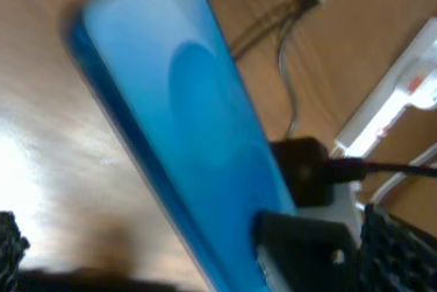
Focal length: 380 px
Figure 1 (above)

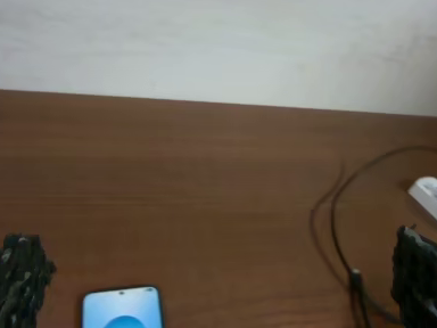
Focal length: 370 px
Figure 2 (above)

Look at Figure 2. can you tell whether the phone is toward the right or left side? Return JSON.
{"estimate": "left"}
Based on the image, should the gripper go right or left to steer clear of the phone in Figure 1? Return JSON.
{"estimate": "right"}
